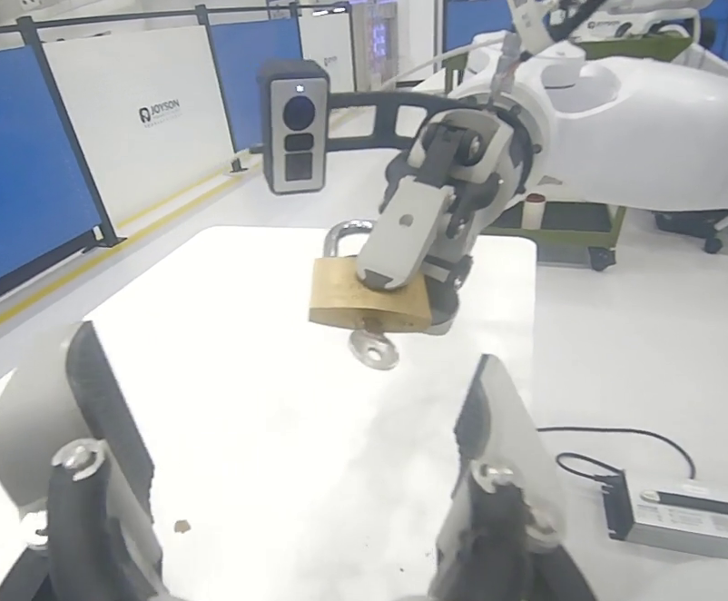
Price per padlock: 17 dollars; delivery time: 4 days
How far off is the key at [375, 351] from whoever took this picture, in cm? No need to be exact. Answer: Its depth is about 17 cm.
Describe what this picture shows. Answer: A robot gripper holds a brass padlock with a key in it above a white table, while another gripper's two open jaws are in the foreground.
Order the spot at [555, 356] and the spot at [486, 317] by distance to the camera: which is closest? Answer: Should be the spot at [486, 317].
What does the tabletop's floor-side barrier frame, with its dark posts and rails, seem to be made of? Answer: Probably painted metal
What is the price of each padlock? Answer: 17 dollars
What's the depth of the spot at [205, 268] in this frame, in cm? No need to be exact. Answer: Close to 69 cm.
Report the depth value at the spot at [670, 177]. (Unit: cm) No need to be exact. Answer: 31 cm or so.
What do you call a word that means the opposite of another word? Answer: A word with the opposite meaning is called an antonym.
